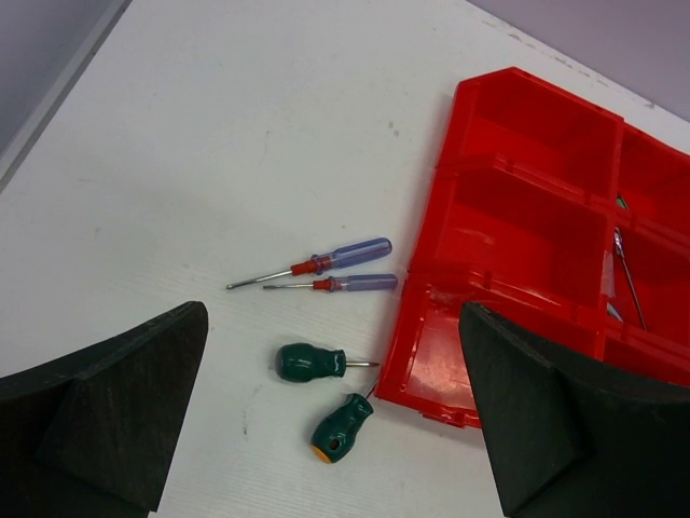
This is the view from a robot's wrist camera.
Q: Work out how far point (484, 91) is from point (84, 75). Report lengths in inches. Answer in JSON.
A: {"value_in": 15.9}
Q: Guess how far point (389, 268) is from the lens. Report lengths in inches. Answer in JSON.
A: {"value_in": 16.7}
Q: distance from camera to point (337, 418) in inches? Answer in JSON.
A: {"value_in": 13.7}
Q: Need to know the nearer one: point (84, 75) or point (88, 410). Answer in JSON.
A: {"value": "point (88, 410)"}
